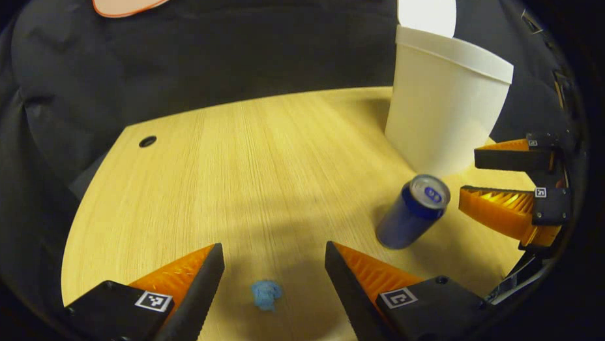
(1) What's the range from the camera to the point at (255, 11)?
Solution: 12.6 inches
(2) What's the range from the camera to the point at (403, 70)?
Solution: 12.0 inches
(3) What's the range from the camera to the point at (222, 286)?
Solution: 7.3 inches
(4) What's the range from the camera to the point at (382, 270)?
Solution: 4.1 inches
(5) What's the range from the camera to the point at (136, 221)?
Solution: 9.2 inches
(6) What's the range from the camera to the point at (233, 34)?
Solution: 13.9 inches
